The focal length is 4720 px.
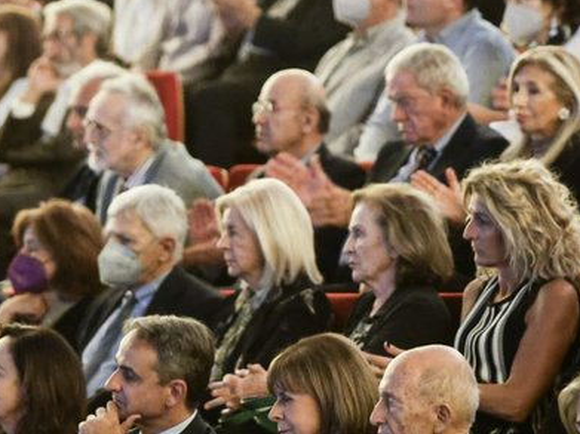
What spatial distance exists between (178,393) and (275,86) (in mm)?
2547

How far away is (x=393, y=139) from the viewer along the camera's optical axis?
12110 mm

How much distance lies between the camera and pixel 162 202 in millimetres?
10901

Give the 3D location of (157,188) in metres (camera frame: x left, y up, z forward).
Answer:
(0.31, 0.07, 11.01)

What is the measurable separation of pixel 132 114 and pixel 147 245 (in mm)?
1369

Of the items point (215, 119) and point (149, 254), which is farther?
point (215, 119)

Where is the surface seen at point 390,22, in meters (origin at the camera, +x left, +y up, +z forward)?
(-0.28, 0.54, 13.17)

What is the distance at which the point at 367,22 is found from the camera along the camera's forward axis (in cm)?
1320

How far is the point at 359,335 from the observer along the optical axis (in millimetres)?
9702

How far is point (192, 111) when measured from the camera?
13683 millimetres

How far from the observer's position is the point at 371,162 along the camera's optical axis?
1231cm

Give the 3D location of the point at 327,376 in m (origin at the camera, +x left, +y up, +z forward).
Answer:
(-0.07, -0.29, 8.56)

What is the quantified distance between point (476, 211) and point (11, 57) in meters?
5.31

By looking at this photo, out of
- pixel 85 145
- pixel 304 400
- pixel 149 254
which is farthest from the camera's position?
pixel 85 145

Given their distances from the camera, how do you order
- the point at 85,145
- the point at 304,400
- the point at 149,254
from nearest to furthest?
the point at 304,400 → the point at 149,254 → the point at 85,145

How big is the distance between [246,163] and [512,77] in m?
3.24

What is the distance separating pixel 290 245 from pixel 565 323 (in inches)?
51.2

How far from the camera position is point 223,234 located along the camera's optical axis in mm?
10367

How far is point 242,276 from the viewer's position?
10.3 m

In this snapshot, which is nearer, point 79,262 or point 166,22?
point 79,262

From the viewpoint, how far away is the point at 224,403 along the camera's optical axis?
32.7ft

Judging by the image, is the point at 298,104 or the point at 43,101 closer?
the point at 298,104

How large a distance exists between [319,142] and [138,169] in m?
0.64
